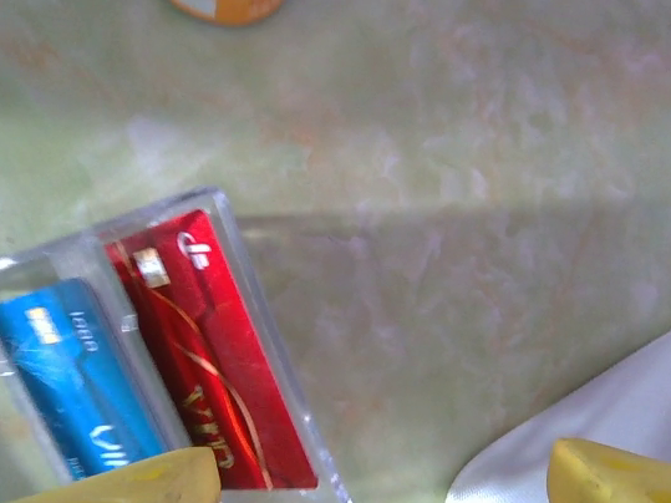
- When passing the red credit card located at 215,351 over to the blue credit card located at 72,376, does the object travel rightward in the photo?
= no
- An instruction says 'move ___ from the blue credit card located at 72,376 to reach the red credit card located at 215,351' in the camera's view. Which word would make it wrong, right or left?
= left
